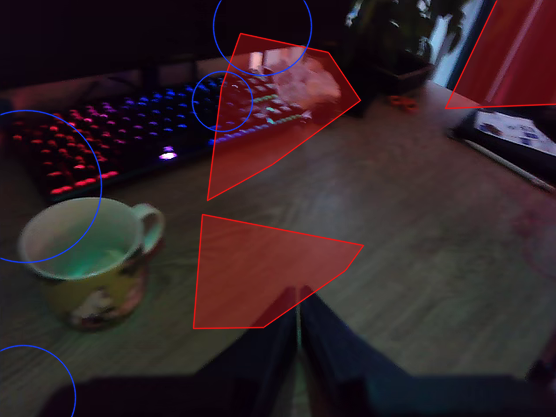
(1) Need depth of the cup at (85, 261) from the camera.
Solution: The cup at (85, 261) sits about 34 centimeters away.
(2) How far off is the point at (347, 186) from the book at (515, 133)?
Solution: The distance is about 33 centimeters.
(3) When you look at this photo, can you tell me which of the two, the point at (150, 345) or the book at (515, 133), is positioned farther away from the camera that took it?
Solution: Probably the book at (515, 133).
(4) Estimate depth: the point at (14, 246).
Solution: The camera is 38 centimeters from the point at (14, 246).
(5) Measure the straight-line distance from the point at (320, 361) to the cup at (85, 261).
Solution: Somewhere around 31 centimeters.
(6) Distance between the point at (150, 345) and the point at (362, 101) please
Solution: approx 51 centimeters
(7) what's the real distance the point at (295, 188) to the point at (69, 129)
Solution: That's roughly 27 centimeters.
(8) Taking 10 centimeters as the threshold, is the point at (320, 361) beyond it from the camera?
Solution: No.
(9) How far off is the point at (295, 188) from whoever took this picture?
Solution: Its depth is about 50 centimeters.
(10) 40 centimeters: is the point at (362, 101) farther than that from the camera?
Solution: Yes.
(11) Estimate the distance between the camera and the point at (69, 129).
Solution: Roughly 46 centimeters from the viewpoint.
